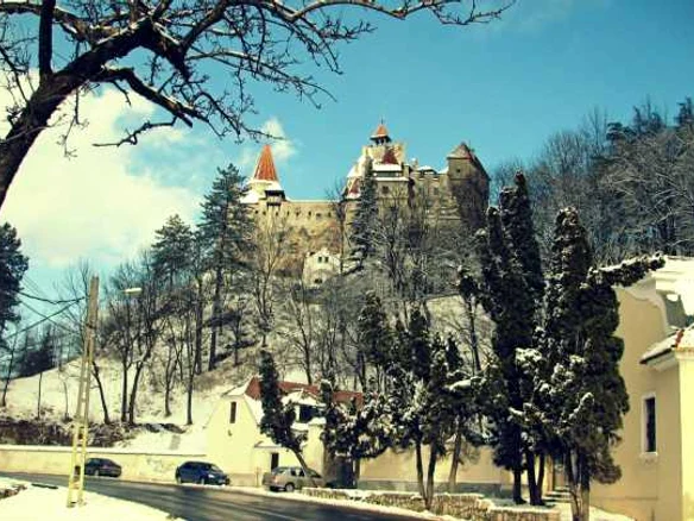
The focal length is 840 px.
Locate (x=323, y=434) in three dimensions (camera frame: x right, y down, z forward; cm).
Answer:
(-112, 838, 4034)

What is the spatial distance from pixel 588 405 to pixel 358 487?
839 inches

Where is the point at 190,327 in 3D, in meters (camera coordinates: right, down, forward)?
(-14.02, 6.03, 75.07)

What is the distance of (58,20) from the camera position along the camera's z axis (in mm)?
7852

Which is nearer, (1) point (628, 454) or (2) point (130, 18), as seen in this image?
(2) point (130, 18)

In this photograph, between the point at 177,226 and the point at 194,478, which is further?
the point at 177,226

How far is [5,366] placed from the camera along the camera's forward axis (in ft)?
249

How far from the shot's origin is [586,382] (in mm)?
22305

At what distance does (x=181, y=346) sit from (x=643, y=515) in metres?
53.0

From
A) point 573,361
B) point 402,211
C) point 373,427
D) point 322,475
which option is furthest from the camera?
point 402,211

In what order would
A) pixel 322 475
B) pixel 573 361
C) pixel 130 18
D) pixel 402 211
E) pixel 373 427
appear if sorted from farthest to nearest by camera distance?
pixel 402 211, pixel 322 475, pixel 373 427, pixel 573 361, pixel 130 18

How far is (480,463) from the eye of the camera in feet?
124

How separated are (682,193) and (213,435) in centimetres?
3103

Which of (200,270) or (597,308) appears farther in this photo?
(200,270)

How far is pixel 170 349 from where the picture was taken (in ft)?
234

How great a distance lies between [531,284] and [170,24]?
24.9 metres

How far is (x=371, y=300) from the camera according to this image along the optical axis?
115ft

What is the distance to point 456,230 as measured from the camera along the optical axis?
225 feet

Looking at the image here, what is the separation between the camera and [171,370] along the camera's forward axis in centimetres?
7169

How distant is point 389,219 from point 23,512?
159ft

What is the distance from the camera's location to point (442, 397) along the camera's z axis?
2989 centimetres

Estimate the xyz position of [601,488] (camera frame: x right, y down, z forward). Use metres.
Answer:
(7.74, 6.91, 25.50)

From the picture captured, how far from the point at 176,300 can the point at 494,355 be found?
160ft
